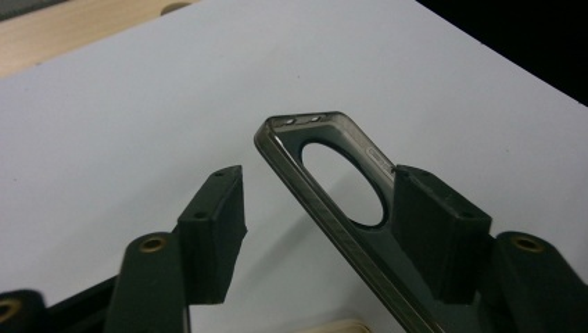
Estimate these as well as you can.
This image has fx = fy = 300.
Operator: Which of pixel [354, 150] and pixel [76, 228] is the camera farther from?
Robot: pixel [76, 228]
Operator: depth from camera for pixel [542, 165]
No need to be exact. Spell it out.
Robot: twenty-eight centimetres
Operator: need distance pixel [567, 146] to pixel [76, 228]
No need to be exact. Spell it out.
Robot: forty-three centimetres
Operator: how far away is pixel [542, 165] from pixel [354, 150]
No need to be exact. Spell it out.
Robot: twenty-four centimetres
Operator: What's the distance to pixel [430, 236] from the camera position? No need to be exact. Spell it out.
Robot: eight centimetres
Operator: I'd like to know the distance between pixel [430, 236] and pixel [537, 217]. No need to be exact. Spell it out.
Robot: twenty-five centimetres
